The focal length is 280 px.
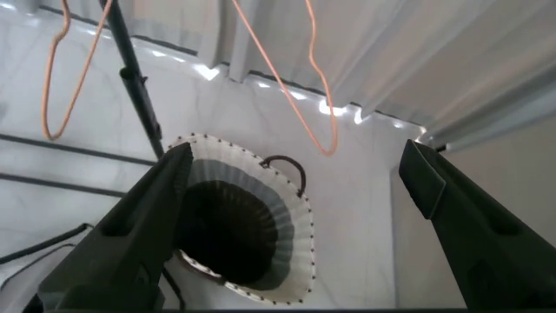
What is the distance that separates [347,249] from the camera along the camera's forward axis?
4.030ft

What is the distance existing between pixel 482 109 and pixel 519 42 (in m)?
0.31

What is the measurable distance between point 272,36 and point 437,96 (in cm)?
83.4

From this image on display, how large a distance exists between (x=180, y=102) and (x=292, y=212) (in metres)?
0.76

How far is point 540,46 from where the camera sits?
1009mm

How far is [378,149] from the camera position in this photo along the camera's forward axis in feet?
4.80

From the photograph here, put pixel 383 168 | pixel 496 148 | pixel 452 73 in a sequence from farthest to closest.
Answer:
pixel 383 168 > pixel 452 73 > pixel 496 148

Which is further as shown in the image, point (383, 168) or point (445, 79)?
point (383, 168)

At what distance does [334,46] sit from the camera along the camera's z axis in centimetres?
118.8

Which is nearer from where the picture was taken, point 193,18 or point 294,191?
point 294,191

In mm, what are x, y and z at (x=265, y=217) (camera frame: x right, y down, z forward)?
(-40, 226, 1056)

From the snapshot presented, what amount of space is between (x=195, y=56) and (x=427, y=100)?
1.15 metres

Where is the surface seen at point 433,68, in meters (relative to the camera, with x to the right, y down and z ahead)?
(0.668, -0.379, 1.189)

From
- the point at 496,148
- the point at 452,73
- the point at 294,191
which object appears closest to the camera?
the point at 294,191

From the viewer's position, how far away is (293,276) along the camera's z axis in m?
0.80

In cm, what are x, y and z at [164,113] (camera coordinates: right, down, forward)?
(-49.2, -19.3, 123.8)

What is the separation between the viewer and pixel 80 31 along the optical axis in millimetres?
1263

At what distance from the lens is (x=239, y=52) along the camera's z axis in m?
1.18

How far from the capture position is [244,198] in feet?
3.47

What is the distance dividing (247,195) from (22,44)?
3.799 feet

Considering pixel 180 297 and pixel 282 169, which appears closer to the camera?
pixel 180 297

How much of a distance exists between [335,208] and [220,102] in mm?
728

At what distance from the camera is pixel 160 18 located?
1.23m
